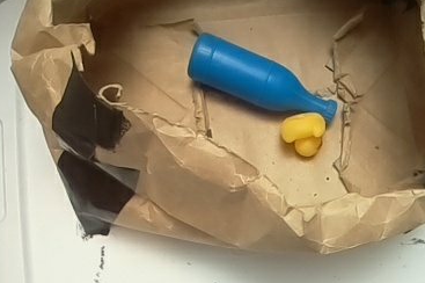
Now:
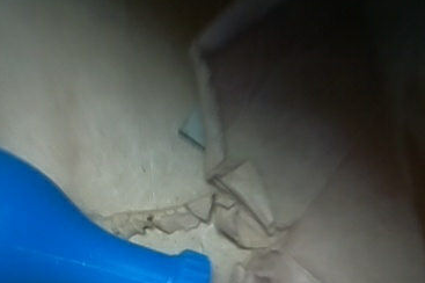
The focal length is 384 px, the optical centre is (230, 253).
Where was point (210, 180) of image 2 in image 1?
[335, 80]
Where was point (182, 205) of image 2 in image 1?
[326, 88]
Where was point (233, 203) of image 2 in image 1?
[343, 88]
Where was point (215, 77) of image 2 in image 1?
[338, 46]
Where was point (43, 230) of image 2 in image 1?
[295, 89]
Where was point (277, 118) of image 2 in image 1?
[358, 60]
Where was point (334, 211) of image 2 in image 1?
[376, 91]
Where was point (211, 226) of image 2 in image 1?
[335, 95]
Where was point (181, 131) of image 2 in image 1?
[325, 65]
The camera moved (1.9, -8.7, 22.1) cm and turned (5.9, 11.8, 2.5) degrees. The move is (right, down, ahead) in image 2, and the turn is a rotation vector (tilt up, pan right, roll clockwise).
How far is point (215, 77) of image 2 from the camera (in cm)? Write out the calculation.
Same point in image 1: (338, 46)
Lens distortion: too large to triangulate
Estimated depth ≈ 10.0 cm
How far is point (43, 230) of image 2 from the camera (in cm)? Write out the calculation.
Same point in image 1: (295, 89)
Lens distortion: small
Without the rotation = (295, 89) rotated by (-5.9, -11.8, -2.5) degrees = (208, 135)
Shift in x = 208 − 43 = 165 px
Pixels from centre = 208 − 230 = -22 px
Depth = (focal length × move right − pixels from centre × move ahead) / shift = (384 × 1.9 − (-22) × 22.1) / 165 = (729.6 − (-486.2)) / 165 = 1215.8 / 165 = 7.4 cm
